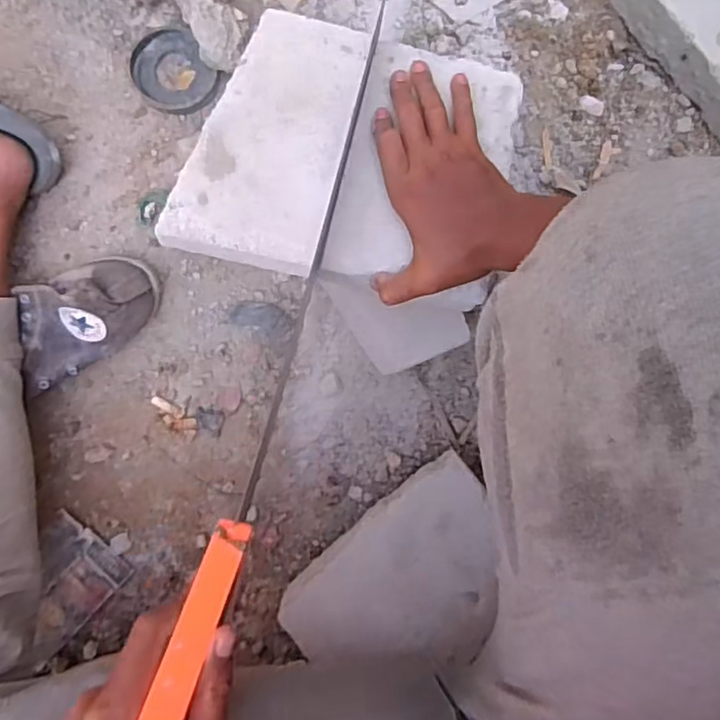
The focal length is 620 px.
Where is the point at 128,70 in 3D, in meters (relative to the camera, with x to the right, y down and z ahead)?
(-0.230, -0.292, 0.600)

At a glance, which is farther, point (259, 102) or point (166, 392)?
point (166, 392)

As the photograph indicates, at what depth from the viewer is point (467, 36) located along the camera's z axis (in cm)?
59.7

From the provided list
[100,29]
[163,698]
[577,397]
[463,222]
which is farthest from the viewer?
[100,29]

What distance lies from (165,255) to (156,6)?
254 mm

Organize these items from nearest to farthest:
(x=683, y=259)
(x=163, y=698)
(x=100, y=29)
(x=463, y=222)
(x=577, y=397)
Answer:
1. (x=683, y=259)
2. (x=577, y=397)
3. (x=163, y=698)
4. (x=463, y=222)
5. (x=100, y=29)

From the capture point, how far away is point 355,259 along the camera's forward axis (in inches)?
18.52

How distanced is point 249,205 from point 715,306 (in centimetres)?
36.7

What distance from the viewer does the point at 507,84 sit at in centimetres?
47.3

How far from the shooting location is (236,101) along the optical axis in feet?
1.530

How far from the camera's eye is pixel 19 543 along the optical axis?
543 millimetres

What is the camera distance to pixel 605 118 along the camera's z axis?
60.7cm

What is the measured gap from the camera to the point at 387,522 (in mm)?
571

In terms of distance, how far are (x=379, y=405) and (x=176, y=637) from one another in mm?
294

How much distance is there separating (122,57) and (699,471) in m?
0.637

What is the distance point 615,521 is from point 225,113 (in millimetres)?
404

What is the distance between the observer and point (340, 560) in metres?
0.567

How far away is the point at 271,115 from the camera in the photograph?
1.525ft

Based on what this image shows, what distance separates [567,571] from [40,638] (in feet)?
1.854

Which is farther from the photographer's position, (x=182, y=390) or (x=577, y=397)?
(x=182, y=390)

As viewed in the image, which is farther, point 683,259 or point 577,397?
point 577,397

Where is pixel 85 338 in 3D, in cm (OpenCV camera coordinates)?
(-24.5, -2.5, 58.9)

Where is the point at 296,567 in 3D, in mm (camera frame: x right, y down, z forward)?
(-57, 194, 646)
